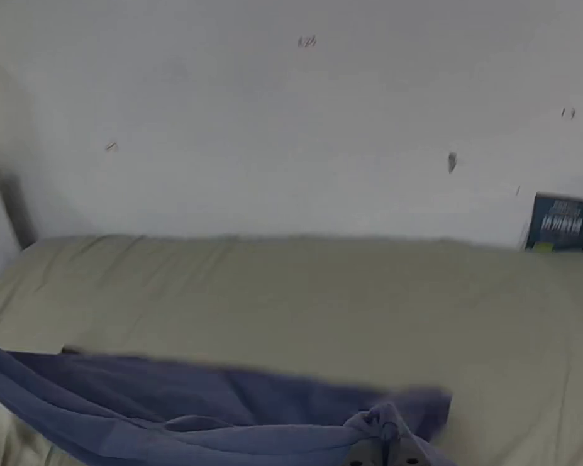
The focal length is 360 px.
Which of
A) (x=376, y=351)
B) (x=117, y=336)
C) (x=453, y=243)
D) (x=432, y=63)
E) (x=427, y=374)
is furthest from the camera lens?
(x=453, y=243)

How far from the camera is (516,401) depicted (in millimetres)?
357

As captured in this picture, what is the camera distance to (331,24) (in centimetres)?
74.8

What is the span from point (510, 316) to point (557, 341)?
95mm

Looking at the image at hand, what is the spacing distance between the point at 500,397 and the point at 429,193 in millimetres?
566

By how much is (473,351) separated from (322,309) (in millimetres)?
266

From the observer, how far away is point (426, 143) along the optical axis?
2.591 ft

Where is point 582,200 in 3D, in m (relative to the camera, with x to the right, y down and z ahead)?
(0.718, -0.114, 0.698)

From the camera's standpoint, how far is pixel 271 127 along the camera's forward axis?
0.895 metres

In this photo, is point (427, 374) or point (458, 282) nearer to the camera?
point (427, 374)

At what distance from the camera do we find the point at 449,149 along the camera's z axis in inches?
30.58

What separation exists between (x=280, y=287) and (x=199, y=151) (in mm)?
499

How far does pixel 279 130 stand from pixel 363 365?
62.2 cm

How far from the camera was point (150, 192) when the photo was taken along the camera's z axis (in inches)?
43.09

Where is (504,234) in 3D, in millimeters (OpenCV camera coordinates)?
(541, -11, 810)

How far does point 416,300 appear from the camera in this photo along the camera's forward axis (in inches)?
23.42

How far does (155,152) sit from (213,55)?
330mm

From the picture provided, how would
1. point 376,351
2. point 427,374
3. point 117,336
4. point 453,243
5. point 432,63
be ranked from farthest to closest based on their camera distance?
point 453,243, point 432,63, point 117,336, point 376,351, point 427,374

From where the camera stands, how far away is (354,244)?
0.822m

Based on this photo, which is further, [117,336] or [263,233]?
[263,233]

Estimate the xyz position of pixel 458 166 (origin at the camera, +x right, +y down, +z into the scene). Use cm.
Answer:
(38.9, -17.1, 78.5)

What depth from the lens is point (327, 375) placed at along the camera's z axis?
1.538ft

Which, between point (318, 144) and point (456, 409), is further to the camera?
point (318, 144)
